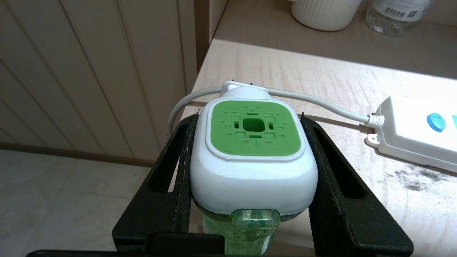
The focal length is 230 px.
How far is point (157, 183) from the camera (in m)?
0.090
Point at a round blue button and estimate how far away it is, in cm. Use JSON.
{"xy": [435, 120], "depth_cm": 19.1}
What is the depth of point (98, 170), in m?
0.975
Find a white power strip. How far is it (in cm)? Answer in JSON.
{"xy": [415, 137], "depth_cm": 18.5}
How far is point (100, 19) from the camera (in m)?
0.490
